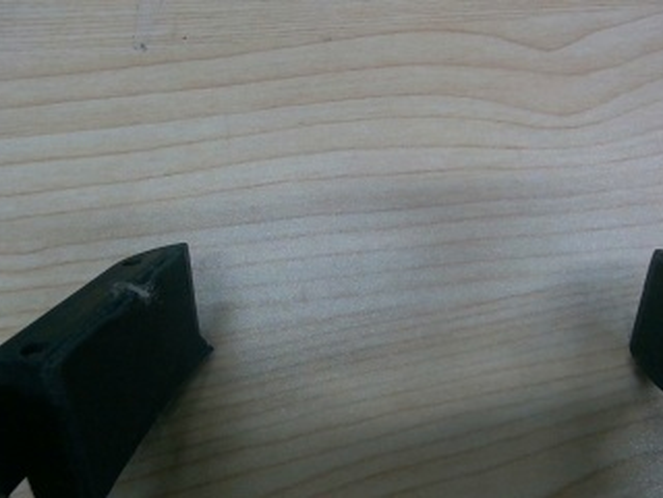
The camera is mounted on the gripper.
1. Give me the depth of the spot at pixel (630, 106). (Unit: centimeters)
11.5 centimeters
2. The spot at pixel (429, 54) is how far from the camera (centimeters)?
12.7 centimeters
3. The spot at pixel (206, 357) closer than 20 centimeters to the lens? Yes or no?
yes
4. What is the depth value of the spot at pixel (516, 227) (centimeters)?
10.3 centimeters
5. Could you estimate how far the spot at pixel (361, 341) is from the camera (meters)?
0.094 meters
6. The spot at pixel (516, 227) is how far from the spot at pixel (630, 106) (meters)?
0.052 meters
